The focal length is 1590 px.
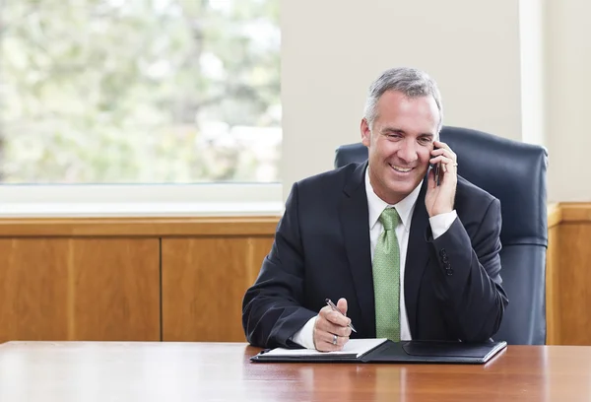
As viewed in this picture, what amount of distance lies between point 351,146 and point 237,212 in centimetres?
128

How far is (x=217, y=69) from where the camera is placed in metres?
6.86

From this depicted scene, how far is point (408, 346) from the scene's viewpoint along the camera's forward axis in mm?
3589

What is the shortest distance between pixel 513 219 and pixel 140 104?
292 cm

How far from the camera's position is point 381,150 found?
418 centimetres

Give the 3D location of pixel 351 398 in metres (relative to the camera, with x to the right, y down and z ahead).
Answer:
(0.10, 0.35, 2.83)

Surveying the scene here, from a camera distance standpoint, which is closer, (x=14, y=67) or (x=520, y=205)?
(x=520, y=205)

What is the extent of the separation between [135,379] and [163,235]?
9.00 ft

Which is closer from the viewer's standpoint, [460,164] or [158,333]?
[460,164]

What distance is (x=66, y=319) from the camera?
6.04 m

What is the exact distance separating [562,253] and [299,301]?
1872mm

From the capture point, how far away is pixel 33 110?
7053 millimetres

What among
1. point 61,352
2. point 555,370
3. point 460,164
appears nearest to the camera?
point 555,370

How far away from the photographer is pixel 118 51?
22.9 feet

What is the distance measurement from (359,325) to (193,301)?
186 centimetres

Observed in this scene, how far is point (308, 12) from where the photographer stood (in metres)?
5.77

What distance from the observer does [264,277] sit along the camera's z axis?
167 inches

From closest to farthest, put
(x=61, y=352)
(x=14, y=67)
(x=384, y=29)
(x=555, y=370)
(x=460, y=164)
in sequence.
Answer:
1. (x=555, y=370)
2. (x=61, y=352)
3. (x=460, y=164)
4. (x=384, y=29)
5. (x=14, y=67)

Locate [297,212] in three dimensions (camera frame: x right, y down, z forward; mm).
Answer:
(7, 31, 4383)

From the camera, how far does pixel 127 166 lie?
274 inches

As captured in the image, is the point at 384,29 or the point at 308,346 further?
the point at 384,29

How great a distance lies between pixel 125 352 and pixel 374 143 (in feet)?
3.09

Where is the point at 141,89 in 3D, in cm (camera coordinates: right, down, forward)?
(-67, -49, 695)
